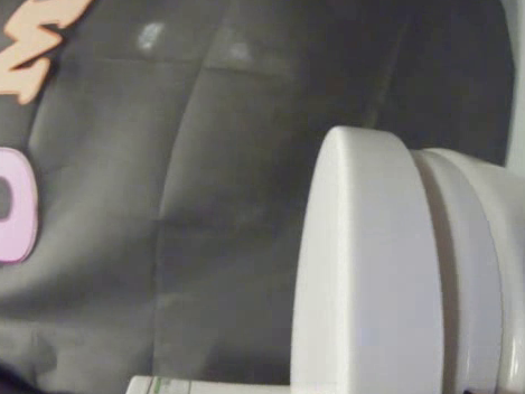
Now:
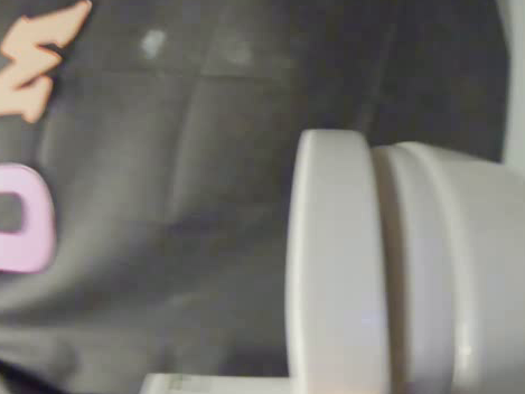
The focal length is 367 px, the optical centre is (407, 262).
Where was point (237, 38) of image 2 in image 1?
[245, 31]
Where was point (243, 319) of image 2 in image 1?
[228, 324]
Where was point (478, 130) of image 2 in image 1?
[482, 142]
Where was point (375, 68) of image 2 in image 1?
[382, 72]
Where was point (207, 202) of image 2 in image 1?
[199, 199]
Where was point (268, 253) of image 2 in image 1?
[258, 256]
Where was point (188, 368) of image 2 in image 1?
[169, 372]
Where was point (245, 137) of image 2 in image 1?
[244, 134]
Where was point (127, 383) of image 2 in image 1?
[101, 383]
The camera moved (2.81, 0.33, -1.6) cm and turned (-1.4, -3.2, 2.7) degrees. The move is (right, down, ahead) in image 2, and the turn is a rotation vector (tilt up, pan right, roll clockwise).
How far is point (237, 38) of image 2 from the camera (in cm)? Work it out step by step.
Same point in image 1: (245, 31)
Lens distortion: too large to triangulate
Depth by eye ~ 49.8 cm
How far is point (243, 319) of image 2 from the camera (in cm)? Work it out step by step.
Same point in image 1: (228, 324)
Lens distortion: too large to triangulate
Depth by eye ~ 68.3 cm
